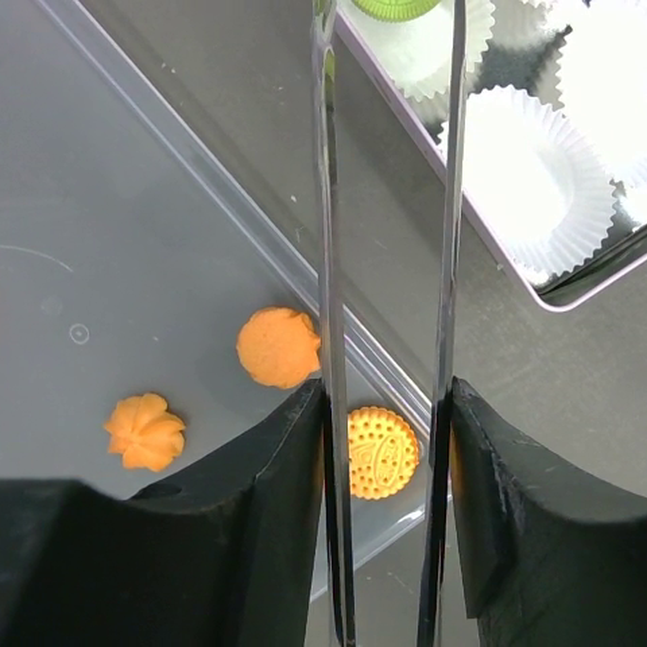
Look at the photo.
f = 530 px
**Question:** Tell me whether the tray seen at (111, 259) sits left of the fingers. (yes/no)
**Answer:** Yes

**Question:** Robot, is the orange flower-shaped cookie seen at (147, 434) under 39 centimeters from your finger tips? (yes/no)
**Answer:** Yes

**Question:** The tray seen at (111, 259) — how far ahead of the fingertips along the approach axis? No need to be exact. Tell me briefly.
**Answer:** 12 centimeters along the approach axis.

